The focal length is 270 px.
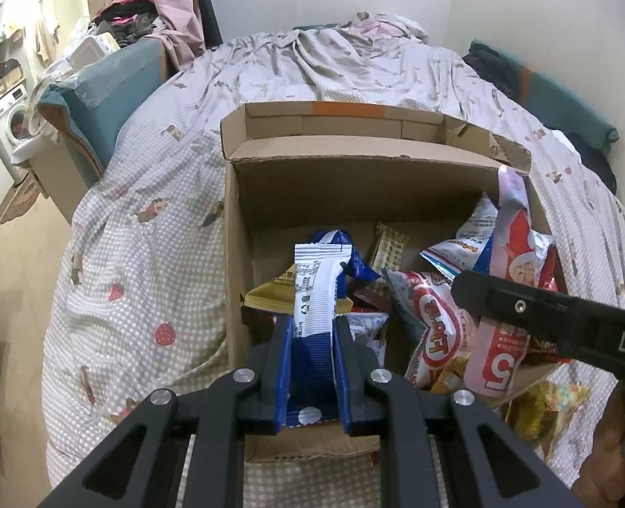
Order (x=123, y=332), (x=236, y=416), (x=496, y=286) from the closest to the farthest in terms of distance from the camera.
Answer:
(x=236, y=416), (x=496, y=286), (x=123, y=332)

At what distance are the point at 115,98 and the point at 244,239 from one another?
0.405 metres

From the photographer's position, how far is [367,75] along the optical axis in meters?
0.659

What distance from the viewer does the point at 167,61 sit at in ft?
1.861

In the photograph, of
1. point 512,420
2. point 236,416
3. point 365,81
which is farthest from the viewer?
point 365,81

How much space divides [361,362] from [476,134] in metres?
0.334

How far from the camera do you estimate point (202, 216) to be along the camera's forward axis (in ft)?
1.011

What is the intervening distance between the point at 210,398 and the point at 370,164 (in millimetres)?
175

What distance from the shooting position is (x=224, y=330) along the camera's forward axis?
0.732ft

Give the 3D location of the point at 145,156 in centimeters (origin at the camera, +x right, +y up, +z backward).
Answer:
(-26.5, 15.6, -35.6)

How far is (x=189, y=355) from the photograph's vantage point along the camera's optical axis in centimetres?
21.3

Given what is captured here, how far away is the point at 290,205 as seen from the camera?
0.737 feet

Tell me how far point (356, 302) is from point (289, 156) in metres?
0.126

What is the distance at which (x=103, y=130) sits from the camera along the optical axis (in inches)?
11.96

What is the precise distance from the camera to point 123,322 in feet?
0.738

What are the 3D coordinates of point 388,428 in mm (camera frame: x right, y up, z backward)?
(19, -43, -56)

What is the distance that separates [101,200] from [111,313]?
0.633 feet

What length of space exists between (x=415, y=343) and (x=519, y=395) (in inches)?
3.92

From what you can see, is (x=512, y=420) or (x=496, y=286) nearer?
(x=496, y=286)

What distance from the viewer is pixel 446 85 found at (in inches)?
26.86

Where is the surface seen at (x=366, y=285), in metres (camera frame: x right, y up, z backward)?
(0.044, -0.026, -0.220)

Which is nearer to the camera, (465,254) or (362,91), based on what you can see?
(465,254)
